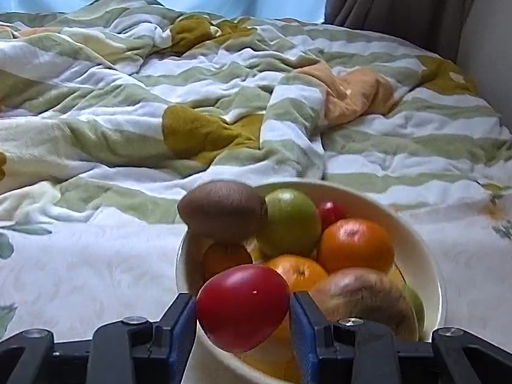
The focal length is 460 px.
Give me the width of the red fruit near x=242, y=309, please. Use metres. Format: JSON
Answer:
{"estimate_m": 0.031}
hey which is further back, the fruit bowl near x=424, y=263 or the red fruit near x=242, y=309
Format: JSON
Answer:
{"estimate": "fruit bowl"}
